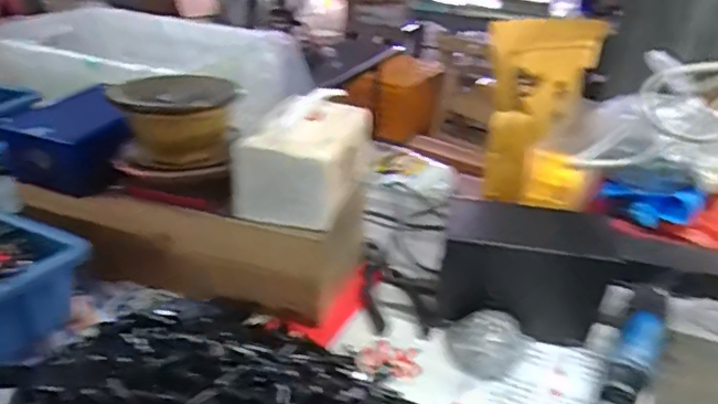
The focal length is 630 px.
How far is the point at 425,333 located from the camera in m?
0.599

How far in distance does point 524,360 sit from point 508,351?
0.114ft

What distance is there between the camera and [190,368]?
0.470 metres

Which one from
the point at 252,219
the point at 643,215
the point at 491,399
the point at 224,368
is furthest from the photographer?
the point at 643,215

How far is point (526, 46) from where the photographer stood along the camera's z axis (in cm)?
87.4

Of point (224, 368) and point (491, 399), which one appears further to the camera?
point (491, 399)

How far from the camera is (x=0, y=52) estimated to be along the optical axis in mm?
1144

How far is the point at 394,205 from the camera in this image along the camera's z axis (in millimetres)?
811

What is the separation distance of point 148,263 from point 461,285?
34.6 cm

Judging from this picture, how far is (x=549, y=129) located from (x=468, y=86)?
1637 mm

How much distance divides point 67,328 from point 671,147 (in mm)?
709

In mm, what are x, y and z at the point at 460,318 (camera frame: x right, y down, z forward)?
(96, 109, 586)

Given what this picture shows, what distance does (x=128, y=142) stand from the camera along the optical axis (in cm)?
59.2

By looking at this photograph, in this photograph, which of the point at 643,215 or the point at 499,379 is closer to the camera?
the point at 499,379

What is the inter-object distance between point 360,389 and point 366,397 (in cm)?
1.1

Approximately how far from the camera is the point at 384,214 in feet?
2.564

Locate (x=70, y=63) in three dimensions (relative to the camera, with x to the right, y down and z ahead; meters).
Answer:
(-0.526, -0.252, 1.168)

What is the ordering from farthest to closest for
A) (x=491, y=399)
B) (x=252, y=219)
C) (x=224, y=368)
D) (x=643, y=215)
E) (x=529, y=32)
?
1. (x=529, y=32)
2. (x=643, y=215)
3. (x=252, y=219)
4. (x=491, y=399)
5. (x=224, y=368)

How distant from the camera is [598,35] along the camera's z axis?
0.985 meters

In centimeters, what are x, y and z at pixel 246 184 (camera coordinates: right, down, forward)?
(-10.2, -1.5, 57.3)

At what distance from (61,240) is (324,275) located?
0.808 feet

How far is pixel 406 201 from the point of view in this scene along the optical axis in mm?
823
